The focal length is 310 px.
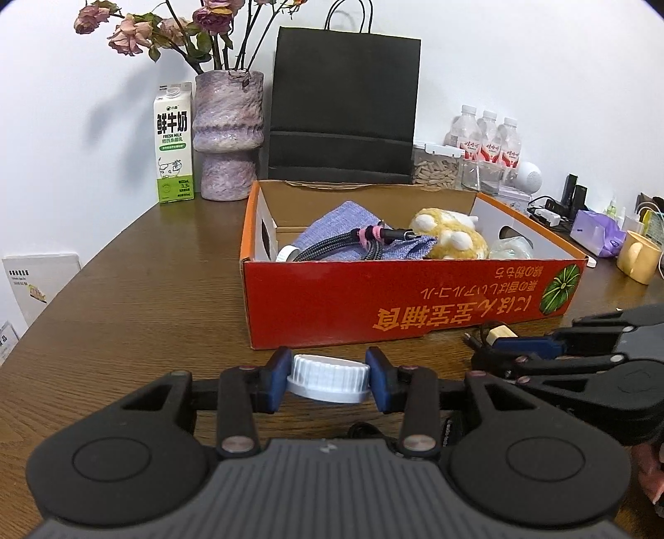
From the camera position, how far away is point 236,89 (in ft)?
1.434

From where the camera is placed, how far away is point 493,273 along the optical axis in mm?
214

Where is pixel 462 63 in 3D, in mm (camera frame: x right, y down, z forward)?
(301, -487, 532)

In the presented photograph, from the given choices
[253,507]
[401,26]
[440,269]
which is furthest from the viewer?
[401,26]

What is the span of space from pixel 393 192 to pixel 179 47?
17.93 inches

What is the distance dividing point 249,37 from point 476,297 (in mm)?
623

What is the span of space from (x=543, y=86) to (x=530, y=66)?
0.222 ft

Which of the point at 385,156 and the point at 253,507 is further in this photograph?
the point at 385,156

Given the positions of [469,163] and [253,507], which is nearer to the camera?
[253,507]

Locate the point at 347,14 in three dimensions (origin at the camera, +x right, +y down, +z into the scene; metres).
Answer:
(0.037, -0.547, 0.471)

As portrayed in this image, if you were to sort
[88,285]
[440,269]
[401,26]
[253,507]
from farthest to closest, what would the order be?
[401,26] → [88,285] → [440,269] → [253,507]

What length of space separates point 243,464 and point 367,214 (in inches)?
11.22

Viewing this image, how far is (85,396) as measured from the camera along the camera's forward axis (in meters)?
0.153

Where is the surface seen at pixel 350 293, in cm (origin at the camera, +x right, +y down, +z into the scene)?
(1.3, 1.0, 19.9)

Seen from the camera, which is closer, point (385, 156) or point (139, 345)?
point (139, 345)

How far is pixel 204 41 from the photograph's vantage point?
0.391m

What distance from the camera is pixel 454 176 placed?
561 millimetres

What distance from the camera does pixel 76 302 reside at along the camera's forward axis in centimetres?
24.1

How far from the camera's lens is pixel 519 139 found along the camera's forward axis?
0.591 metres

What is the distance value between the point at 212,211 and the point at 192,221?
0.051 meters

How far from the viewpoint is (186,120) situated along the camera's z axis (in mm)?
475

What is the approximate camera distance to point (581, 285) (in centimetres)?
34.3

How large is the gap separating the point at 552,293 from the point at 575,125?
2.497 feet
